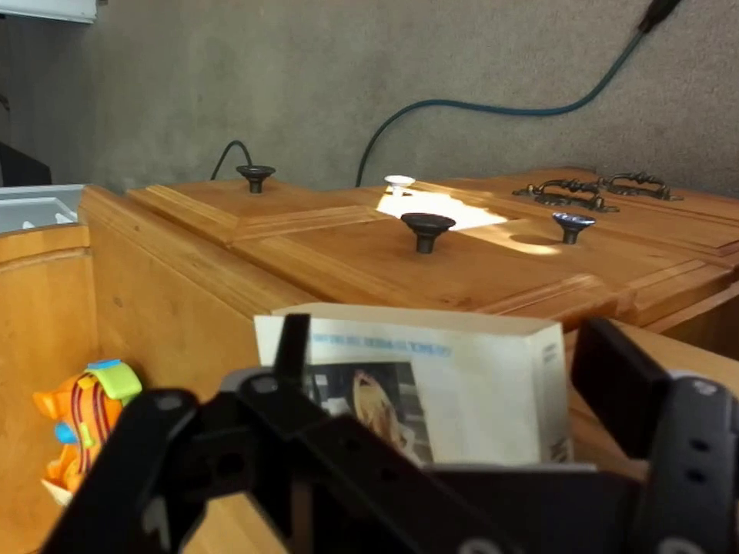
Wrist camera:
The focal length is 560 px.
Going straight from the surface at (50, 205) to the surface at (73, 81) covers 1.0 meters.
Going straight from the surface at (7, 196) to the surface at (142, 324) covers 2.9 meters.
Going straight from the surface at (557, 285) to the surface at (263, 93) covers 1.5 meters.
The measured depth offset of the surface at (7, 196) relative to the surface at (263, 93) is 1.1 meters.
